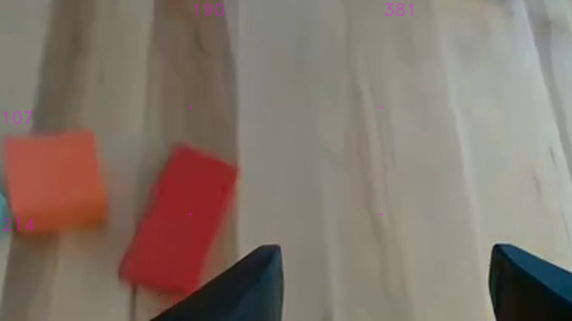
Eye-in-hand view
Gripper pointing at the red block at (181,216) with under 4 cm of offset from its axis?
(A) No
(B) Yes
(A) No
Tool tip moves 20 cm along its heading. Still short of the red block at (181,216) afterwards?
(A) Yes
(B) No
(B) No
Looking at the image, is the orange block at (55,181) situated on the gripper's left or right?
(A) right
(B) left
(B) left
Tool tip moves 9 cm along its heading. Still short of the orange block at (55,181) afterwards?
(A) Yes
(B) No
(B) No
